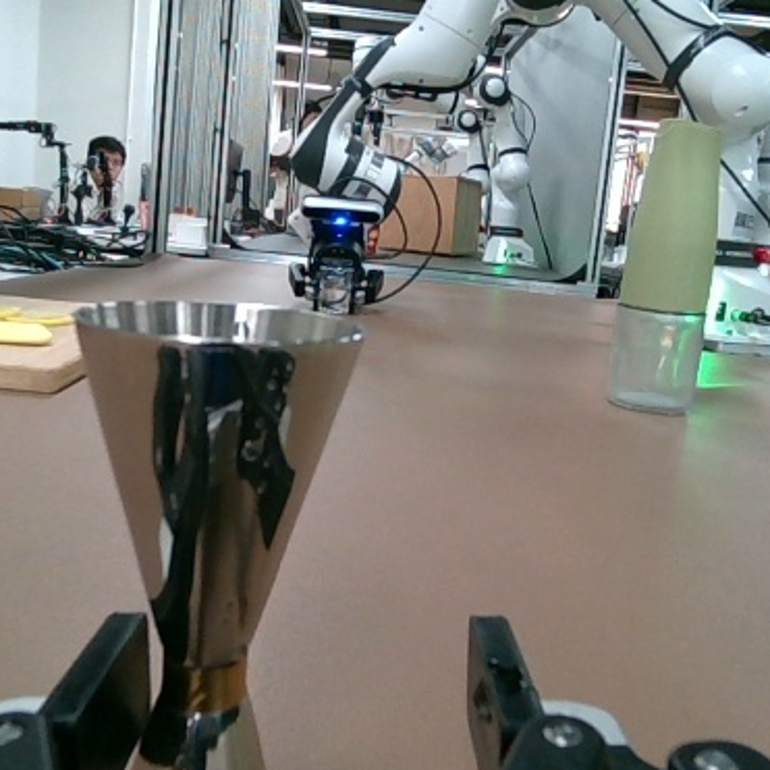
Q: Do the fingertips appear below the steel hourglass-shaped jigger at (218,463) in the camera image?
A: Yes.
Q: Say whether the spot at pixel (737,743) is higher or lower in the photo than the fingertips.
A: Lower.
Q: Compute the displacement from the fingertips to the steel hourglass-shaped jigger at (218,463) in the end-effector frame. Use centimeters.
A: 1.0 centimetres left, 4.9 centimetres up, 4.4 centimetres back.
